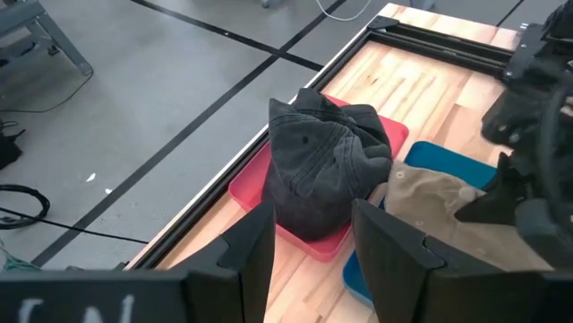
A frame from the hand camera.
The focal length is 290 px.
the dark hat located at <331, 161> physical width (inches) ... 6.2
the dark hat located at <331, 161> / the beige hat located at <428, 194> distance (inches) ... 4.9
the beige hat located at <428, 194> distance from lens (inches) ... 12.9
